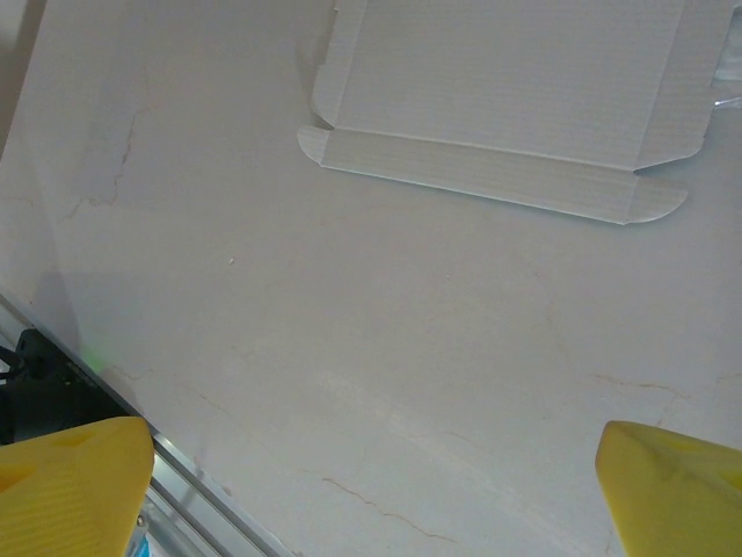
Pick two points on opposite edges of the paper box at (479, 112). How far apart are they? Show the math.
Real span ≈ 23.8 cm
Edges: (313, 112), (712, 112)
Span in the image = 712 - 313 = 399 px
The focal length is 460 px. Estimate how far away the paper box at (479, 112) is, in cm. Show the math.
Depth = focal length * real span / span in the image = 460 * 23.8 / 399 = 27.4 cm
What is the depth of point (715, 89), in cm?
22.6
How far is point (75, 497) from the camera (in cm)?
7.2
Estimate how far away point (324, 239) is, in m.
0.322
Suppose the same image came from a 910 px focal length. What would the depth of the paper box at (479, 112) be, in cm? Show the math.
Depth = focal length * real span / span in the image = 910 * 23.8 / 399 = 54.3 cm
